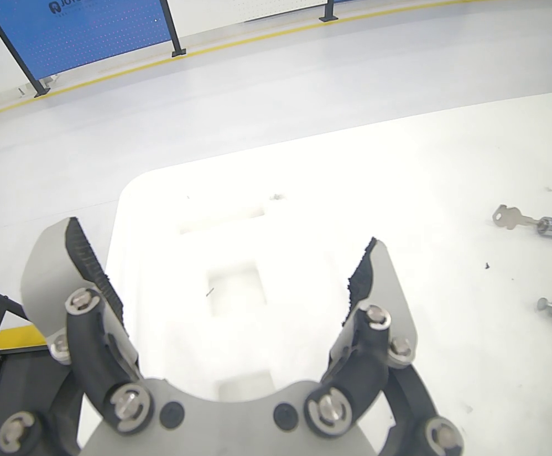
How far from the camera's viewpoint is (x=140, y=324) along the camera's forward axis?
0.189 meters

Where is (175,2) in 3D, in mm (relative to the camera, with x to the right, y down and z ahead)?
(-803, -1858, 1994)

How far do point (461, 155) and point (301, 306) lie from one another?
0.313 meters

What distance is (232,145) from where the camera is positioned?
1.433m

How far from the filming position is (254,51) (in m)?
2.154

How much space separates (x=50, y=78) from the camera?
223.3 centimetres

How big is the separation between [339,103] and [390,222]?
59.00 inches

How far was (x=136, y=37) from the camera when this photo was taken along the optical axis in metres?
2.087

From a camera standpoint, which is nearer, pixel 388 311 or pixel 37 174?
pixel 388 311

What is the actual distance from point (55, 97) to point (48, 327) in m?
3.028

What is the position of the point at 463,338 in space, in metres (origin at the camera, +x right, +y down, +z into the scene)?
(0.152, 0.089, 0.232)

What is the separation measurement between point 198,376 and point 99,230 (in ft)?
4.050

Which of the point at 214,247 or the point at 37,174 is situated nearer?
the point at 214,247

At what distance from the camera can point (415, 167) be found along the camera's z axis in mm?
360

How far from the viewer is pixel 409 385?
0.082m

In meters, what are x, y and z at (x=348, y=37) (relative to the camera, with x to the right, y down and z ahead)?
(0.576, -1.512, 2.159)

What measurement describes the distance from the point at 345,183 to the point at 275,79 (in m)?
1.780

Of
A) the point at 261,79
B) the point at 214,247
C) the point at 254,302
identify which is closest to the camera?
the point at 254,302

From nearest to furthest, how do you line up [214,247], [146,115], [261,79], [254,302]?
[254,302] → [214,247] → [146,115] → [261,79]

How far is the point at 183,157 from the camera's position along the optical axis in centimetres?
140.4

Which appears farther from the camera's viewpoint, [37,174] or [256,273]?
[37,174]

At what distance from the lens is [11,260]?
104.2 centimetres

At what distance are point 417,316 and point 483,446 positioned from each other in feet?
0.314
